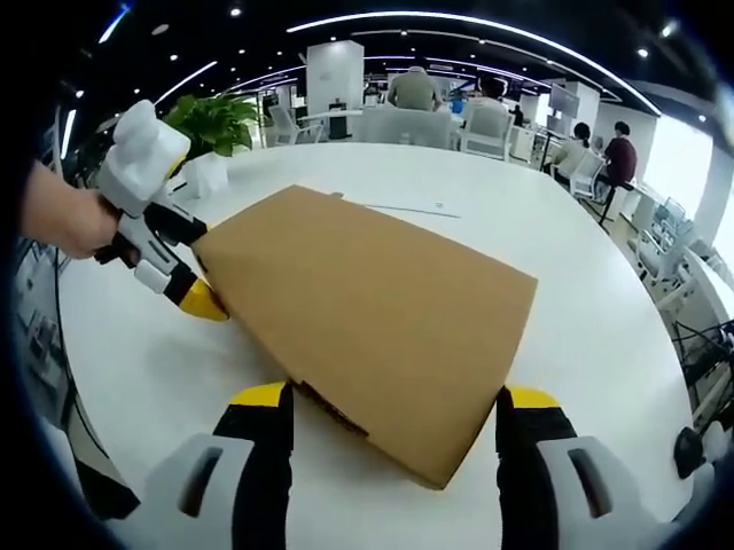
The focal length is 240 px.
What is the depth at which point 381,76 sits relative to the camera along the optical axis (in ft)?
14.751

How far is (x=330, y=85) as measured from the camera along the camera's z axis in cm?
372.3

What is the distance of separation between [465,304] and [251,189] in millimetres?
634

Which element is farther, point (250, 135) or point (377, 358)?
point (250, 135)

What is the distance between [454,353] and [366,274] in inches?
3.13

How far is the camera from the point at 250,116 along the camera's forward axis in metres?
0.499

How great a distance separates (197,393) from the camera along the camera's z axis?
16.8 cm

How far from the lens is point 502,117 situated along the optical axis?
67.62 inches

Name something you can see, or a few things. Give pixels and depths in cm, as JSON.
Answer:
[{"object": "box", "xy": [367, 315], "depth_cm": 13.5}]

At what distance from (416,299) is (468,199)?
1.407 feet

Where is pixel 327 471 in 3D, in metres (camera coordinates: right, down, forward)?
(-0.045, 0.146, 0.138)

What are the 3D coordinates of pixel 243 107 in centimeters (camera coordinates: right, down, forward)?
(-40.8, -49.6, 46.6)

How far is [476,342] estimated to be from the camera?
11.6 centimetres

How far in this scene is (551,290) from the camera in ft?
0.945

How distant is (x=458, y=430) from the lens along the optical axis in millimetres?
83

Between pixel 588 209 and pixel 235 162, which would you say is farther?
pixel 588 209

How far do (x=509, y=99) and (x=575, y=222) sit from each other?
3007 millimetres

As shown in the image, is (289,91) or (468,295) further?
(289,91)
